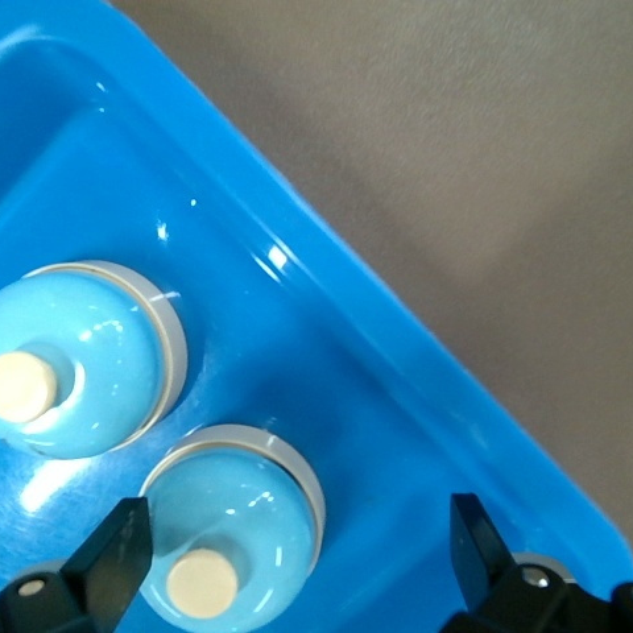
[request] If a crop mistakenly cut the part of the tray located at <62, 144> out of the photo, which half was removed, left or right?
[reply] left
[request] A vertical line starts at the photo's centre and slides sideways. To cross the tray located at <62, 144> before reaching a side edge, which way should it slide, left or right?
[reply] left
